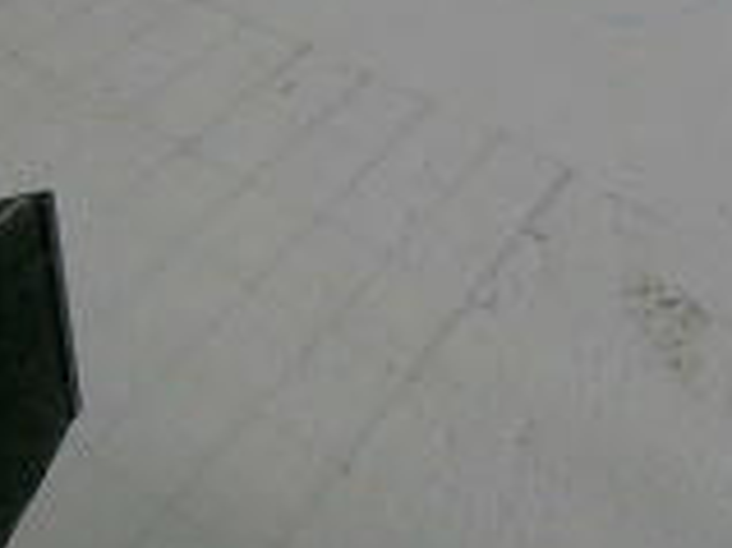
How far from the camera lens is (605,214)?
0.740ft

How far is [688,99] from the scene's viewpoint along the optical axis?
25.3 cm

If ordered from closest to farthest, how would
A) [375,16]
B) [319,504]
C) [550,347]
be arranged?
[319,504], [550,347], [375,16]

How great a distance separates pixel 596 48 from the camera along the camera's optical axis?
266 millimetres

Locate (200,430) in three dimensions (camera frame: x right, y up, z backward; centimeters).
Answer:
(-3.0, -2.8, -18.8)

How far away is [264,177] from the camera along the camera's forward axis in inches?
9.07

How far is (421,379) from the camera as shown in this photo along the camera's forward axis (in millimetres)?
196

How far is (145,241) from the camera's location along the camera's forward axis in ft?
0.712

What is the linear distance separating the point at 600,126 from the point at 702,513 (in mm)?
103

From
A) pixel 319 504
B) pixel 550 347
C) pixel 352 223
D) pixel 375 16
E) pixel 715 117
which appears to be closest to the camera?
pixel 319 504

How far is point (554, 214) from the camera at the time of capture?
0.738 feet

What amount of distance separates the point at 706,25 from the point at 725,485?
145mm

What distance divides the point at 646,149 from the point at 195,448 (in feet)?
0.424

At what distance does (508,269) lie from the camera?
0.215m

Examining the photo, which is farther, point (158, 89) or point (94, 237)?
point (158, 89)

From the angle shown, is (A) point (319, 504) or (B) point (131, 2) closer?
(A) point (319, 504)

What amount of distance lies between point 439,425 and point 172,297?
0.200 feet

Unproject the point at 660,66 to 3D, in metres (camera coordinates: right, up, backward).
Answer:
(0.079, 0.056, -0.262)

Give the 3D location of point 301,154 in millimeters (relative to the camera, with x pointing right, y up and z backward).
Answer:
(-15, 28, -236)

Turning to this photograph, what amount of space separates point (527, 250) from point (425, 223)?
0.91 inches

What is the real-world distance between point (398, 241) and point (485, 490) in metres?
0.061

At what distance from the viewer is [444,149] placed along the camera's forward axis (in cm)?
23.8

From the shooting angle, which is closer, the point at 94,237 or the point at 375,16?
the point at 94,237
